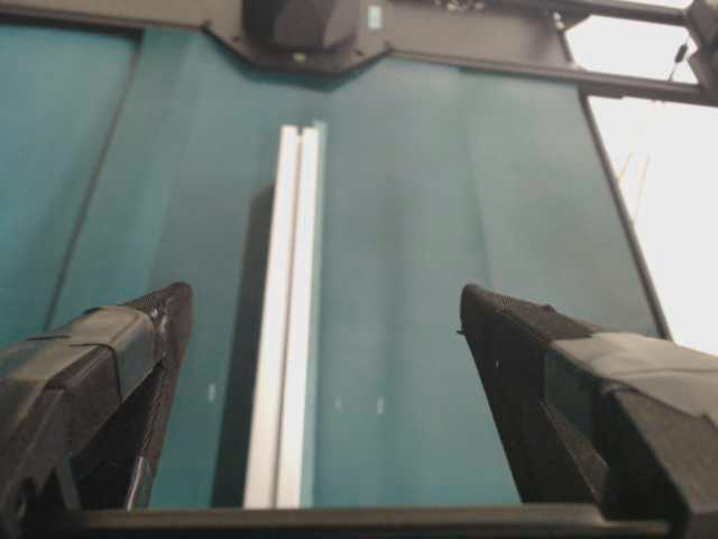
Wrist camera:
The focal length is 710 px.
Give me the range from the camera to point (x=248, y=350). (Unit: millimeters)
Approx. 495 mm
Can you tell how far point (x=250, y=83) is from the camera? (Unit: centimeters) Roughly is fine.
Approx. 69 cm
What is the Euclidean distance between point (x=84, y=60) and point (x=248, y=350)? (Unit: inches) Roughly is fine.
Approx. 15 in
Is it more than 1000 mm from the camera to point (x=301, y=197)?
Nope
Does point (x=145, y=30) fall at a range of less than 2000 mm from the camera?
Yep
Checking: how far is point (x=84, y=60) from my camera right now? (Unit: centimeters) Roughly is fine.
Approx. 69 cm
